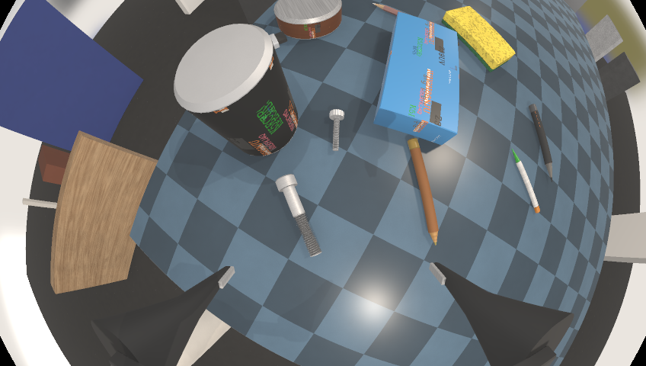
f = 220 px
the can at (308,17) position wrt fingertips:
left 2.5 cm, up 21.6 cm, forward 12.8 cm
end effector advance needed to reach the pen at (424,188):
9.5 cm
the bolt at (298,211) side relative to gripper (left/right):
left
fingertips → the pen at (526,183):
26.2 cm
wrist image vertical delta from the tool axis to the marker at (542,139):
up 9.2 cm
sideways alignment to the box at (420,81):
right 8.6 cm
